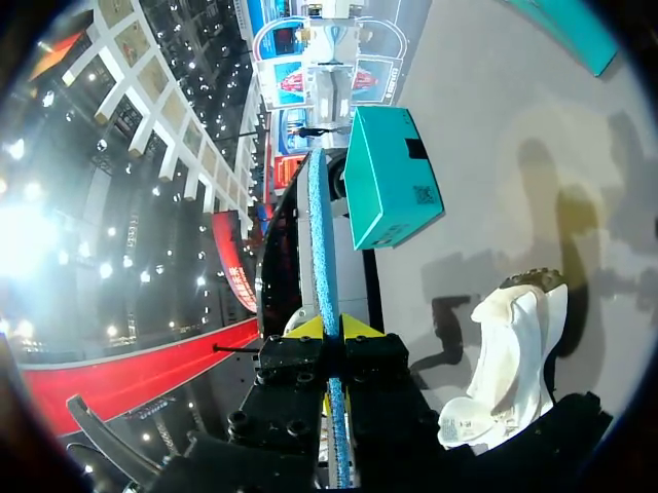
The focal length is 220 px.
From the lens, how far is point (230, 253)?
6387 millimetres

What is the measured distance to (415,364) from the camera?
57.1 cm

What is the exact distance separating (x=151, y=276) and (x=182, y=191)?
2.726 m

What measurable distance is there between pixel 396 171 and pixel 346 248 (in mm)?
2352

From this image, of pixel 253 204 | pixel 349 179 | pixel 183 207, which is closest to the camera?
pixel 349 179

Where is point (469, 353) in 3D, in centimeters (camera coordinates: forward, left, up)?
(32.0, -26.4, -22.9)

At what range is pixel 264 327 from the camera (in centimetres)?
252.3

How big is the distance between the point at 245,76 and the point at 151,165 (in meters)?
5.341

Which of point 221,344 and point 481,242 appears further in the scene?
point 221,344

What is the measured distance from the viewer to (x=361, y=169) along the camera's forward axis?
2.539ft

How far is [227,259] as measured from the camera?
6371 millimetres

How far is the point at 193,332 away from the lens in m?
5.077

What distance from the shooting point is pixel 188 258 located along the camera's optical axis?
215.25 inches

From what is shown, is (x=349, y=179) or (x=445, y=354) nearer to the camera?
(x=445, y=354)

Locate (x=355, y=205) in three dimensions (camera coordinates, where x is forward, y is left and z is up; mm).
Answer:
(796, -79, 113)

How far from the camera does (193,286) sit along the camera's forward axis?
17.958 feet

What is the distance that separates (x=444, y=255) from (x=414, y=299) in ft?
0.738
